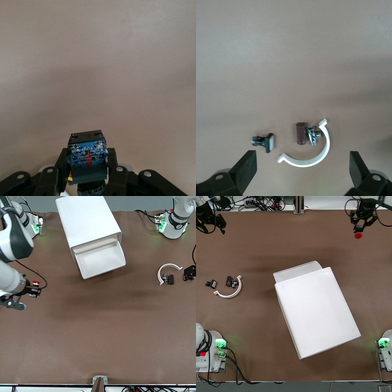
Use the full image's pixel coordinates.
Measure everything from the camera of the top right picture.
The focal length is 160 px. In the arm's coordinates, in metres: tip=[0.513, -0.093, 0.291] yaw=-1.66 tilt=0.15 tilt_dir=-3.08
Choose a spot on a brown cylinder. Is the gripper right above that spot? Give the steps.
Brown cylinder: pixel (300, 133)
Going straight down, the gripper lands at: (306, 96)
Offset right in the picture ~ -0.020 m
Offset up in the picture ~ -0.104 m
Picture right, in the arm's axes = (cos(yaw), sin(yaw)) = (cos(-1.66), sin(-1.66)) = (-0.089, -0.996)
Picture up, in the arm's axes = (-sin(yaw), cos(yaw)) = (0.996, -0.089)
Move = offset right * picture right + offset up * picture up = -0.020 * (-0.089, -0.996) + (-0.104) * (0.996, -0.089) = (-0.102, 0.029) m
Target = tip + move = (0.513, -0.093) + (-0.102, 0.029) = (0.411, -0.064) m
Length of the move = sqrt((-0.102)**2 + 0.029**2) = 0.106 m
Lined up (within 0.02 m)? 0.106 >= 0.02, so no
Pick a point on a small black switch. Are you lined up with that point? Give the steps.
Small black switch: pixel (264, 142)
Going straight down, the gripper lands at: (306, 96)
Offset right in the picture ~ -0.126 m
Offset up in the picture ~ -0.129 m
Picture right, in the arm's axes = (cos(yaw), sin(yaw)) = (cos(-1.66), sin(-1.66)) = (-0.089, -0.996)
Picture up, in the arm's axes = (-sin(yaw), cos(yaw)) = (0.996, -0.089)
Move = offset right * picture right + offset up * picture up = -0.126 * (-0.089, -0.996) + (-0.129) * (0.996, -0.089) = (-0.117, 0.137) m
Target = tip + move = (0.513, -0.093) + (-0.117, 0.137) = (0.396, 0.044) m
Length of the move = sqrt((-0.117)**2 + 0.137**2) = 0.180 m
Lined up (within 0.02 m)? 0.180 >= 0.02, so no
